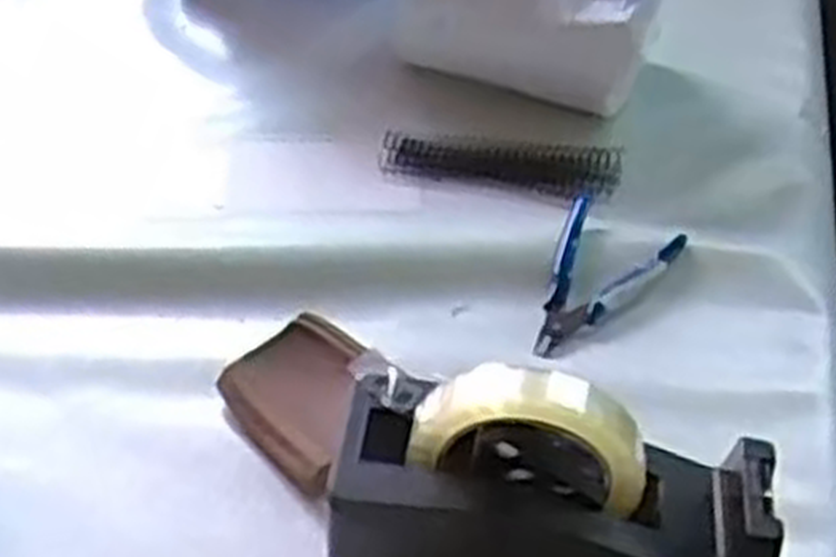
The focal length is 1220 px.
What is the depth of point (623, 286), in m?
0.741
